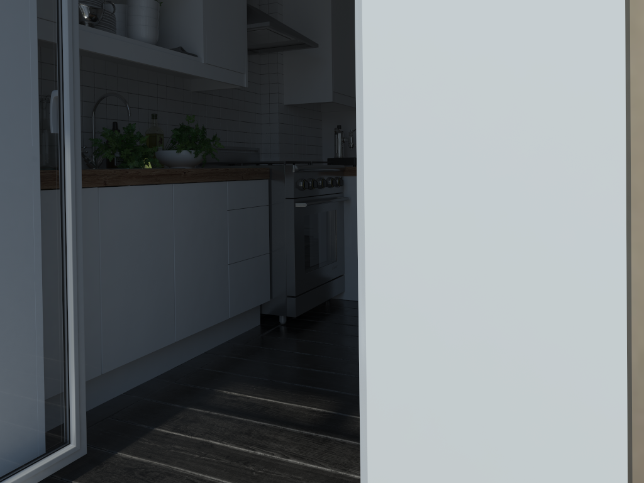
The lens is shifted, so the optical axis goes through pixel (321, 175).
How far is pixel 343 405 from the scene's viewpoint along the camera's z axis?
2035 mm

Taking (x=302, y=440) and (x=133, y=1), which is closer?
(x=302, y=440)

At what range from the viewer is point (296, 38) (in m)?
3.37

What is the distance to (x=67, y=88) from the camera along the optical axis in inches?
61.2

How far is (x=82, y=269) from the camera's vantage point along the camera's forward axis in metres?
1.60

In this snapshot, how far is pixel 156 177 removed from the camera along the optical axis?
2.24 meters

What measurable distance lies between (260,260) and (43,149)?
8.73 metres

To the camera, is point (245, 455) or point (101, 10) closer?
point (245, 455)

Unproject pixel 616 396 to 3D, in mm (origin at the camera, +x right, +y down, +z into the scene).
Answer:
(199, 150, 376)

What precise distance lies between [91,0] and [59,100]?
9539mm

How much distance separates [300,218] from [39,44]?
9353 mm

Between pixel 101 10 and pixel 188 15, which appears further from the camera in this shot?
pixel 188 15

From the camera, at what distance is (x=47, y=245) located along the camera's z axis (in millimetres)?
10238

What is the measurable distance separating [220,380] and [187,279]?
0.45 metres

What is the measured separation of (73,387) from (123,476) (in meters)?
0.29

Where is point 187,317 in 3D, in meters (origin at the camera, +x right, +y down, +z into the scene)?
(-0.59, 0.62, 2.42)

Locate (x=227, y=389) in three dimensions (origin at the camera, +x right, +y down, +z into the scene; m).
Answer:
(-0.37, 0.85, 2.19)

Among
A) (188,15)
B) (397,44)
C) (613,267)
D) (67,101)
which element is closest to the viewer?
(613,267)

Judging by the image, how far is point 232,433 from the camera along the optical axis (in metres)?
1.83

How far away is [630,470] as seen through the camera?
303mm

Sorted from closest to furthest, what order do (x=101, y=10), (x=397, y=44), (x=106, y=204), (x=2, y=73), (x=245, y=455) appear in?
(x=397, y=44) < (x=245, y=455) < (x=106, y=204) < (x=101, y=10) < (x=2, y=73)

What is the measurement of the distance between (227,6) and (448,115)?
2.72 meters

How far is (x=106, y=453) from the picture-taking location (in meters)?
1.71
